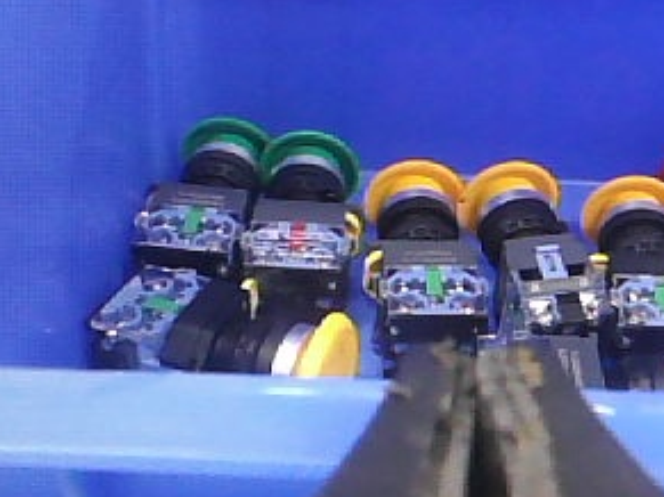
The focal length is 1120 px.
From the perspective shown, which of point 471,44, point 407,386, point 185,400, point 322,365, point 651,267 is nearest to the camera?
point 407,386

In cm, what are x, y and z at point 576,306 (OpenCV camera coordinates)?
(7.7, 1.9, 35.2)

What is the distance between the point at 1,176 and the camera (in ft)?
0.949

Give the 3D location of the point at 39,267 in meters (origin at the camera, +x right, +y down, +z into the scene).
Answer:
(-0.078, 0.005, 0.317)

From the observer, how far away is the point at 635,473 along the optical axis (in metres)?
0.085

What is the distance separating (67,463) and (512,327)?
0.241 meters

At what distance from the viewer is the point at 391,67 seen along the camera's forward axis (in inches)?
17.10

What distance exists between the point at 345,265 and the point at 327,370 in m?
0.057

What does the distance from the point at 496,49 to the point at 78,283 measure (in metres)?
0.180

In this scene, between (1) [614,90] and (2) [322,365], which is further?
(1) [614,90]

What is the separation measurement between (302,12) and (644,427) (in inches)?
12.27

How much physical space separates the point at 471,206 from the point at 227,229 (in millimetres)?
87

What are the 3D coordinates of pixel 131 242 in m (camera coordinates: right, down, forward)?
(-0.066, -0.002, 0.387)

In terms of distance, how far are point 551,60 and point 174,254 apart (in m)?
0.162

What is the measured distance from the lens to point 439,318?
356mm

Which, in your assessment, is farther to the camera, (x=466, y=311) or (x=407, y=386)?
(x=466, y=311)

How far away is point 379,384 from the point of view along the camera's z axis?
0.143 metres

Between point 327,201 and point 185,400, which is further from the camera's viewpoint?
point 327,201

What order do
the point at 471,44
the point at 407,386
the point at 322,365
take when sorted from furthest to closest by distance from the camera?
the point at 471,44, the point at 322,365, the point at 407,386

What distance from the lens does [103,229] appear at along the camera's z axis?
366 mm

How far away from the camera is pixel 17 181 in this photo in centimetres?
29.9

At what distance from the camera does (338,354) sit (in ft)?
1.115

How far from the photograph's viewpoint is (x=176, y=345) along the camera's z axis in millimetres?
345
